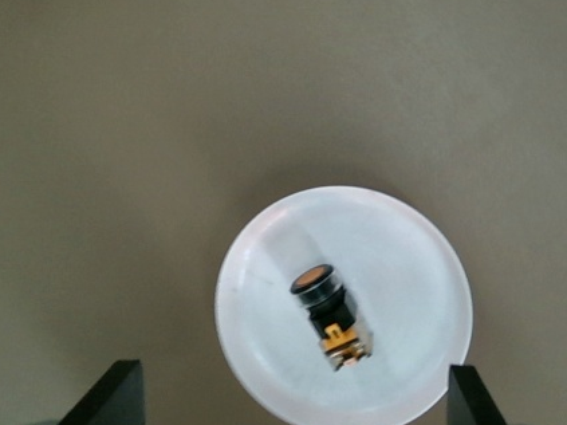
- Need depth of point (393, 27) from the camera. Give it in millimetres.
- Looks like 354mm.
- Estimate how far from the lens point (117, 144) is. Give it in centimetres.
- I'd say 41.7cm.
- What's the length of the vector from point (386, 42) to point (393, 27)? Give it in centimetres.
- Just about 1.1cm.
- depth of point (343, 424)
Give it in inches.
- It's roughly 15.3in from the lens.
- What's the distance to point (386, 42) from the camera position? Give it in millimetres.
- Point (386, 42) sits about 357mm away.
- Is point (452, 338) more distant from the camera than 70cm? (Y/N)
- N
